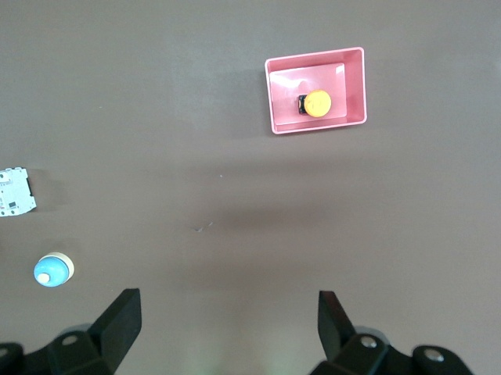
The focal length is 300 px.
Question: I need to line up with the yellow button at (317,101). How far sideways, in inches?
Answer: right 4.2

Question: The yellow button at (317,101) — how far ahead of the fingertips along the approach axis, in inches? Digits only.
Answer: 11.6

